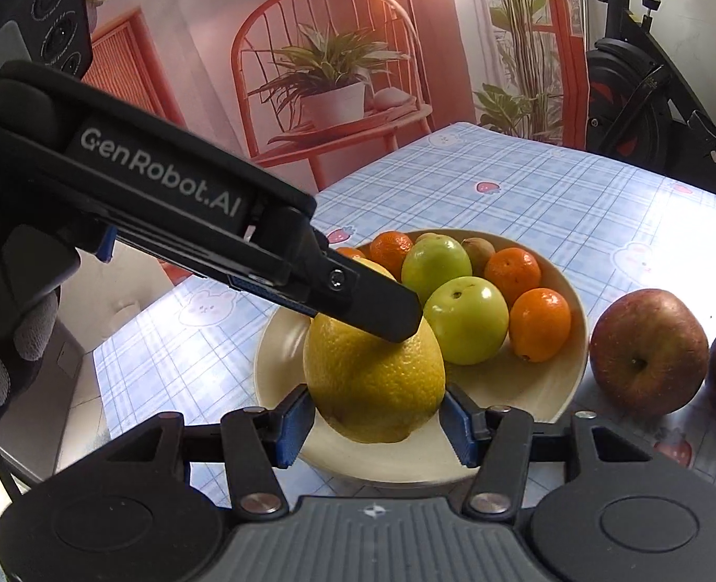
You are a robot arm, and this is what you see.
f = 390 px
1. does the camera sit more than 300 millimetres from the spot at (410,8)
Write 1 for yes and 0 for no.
1
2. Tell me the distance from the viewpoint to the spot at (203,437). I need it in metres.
Looks like 0.084 metres.
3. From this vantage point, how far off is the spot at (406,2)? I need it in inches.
It's roughly 26.4 inches from the lens.
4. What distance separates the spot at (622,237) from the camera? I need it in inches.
Roughly 10.4 inches.
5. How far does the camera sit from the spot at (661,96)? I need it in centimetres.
I'd say 69.4 centimetres.
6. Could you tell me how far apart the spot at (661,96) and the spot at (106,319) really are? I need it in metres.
Around 1.875 metres, point to point.
